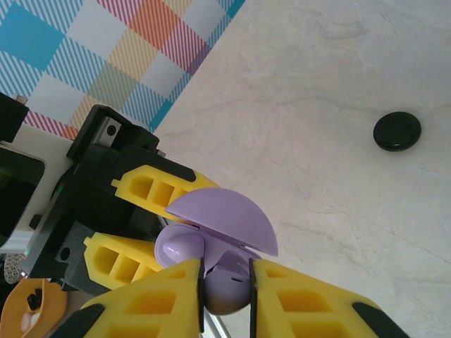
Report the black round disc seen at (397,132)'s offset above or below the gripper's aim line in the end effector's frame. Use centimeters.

3.0 centimeters down

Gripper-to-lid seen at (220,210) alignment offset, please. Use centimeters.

0.2 centimeters to the left and 1.3 centimeters up

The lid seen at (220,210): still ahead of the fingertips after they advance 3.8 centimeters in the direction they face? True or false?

False

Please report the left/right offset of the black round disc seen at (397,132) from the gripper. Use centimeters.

20.3 centimeters to the right

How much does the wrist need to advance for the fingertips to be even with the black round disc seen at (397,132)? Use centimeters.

About 24.2 centimeters

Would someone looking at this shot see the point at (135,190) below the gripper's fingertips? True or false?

False

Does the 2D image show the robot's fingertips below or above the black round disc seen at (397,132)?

Below

